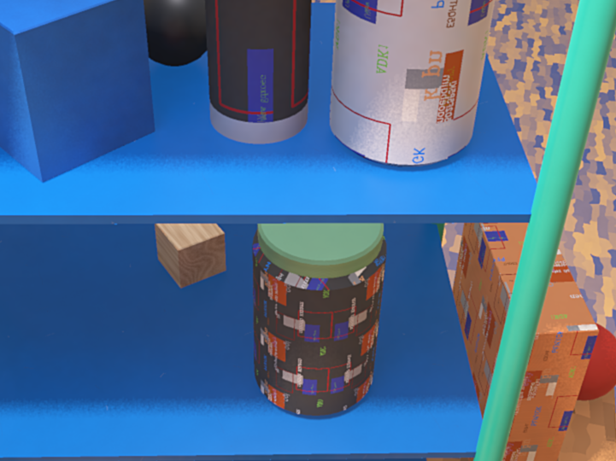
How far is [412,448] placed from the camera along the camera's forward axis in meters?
0.646

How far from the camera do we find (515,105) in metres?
2.650

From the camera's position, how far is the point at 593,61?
441mm

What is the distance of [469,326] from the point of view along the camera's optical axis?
879 mm

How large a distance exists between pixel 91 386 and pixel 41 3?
0.305 m

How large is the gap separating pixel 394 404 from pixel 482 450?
74 mm

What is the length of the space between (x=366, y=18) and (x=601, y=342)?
561mm

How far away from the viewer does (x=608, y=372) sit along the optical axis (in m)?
0.923

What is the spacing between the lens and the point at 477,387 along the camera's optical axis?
86.2 cm

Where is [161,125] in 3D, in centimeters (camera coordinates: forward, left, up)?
(57.0, 9.1, 6.5)

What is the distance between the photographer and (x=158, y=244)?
776 mm

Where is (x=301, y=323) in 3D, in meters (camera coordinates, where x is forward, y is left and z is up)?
(0.601, 0.004, -0.060)

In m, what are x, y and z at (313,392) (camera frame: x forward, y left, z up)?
(0.643, -0.004, -0.113)

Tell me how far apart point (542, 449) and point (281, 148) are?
42.5cm

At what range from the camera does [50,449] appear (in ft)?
2.087

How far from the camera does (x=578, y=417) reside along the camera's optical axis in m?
0.952

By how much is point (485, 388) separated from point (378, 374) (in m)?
0.176
